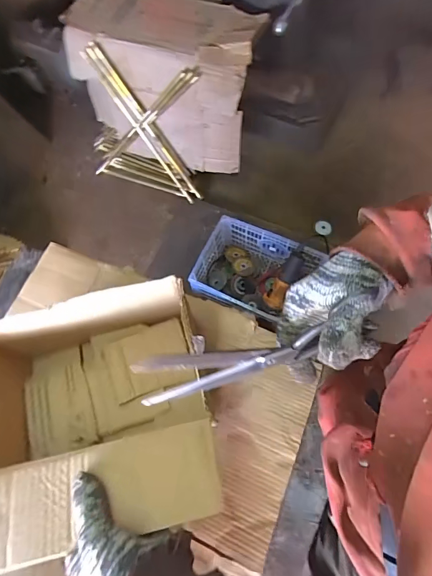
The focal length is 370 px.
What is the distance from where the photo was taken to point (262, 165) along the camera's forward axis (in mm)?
1533

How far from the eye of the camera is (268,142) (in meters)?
1.47

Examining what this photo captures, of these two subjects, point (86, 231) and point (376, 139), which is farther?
point (376, 139)

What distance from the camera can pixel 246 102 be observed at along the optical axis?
133.7 centimetres

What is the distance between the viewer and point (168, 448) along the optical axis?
400 millimetres

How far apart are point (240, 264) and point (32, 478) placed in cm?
103.8

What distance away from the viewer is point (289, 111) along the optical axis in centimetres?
142.1

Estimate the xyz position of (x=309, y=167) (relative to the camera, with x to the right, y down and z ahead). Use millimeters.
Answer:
(408, -526, 1595)

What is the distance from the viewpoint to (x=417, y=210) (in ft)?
1.12

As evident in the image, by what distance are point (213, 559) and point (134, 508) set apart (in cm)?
21.0

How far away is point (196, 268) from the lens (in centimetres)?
123.0

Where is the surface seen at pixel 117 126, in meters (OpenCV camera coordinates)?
(-0.363, -0.600, 1.339)

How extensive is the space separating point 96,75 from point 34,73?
438 mm

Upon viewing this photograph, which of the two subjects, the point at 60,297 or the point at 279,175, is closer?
the point at 60,297

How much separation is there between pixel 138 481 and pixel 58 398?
22.9cm

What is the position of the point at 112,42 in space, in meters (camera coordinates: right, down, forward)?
(-0.313, -0.746, 1.079)

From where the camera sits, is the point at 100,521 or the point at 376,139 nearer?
the point at 100,521

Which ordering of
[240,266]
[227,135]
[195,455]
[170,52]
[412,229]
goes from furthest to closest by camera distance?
[240,266]
[227,135]
[170,52]
[195,455]
[412,229]

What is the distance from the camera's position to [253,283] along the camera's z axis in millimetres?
1344

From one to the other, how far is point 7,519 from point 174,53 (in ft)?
3.78

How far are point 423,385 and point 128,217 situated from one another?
48.84 inches

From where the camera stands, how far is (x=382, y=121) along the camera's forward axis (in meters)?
1.55

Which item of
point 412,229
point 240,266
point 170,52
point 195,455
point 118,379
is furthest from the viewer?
point 240,266
